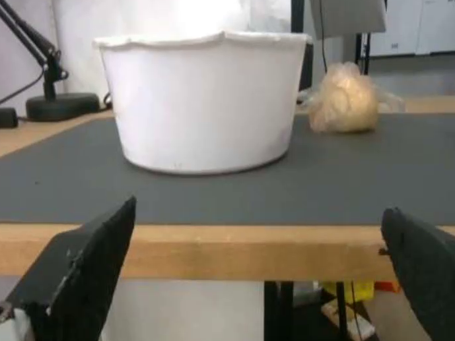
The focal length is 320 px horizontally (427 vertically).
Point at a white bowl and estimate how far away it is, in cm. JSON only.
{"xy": [203, 103], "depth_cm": 27.9}
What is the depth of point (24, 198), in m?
0.28
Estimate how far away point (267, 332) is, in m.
1.10
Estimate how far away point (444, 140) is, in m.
0.40
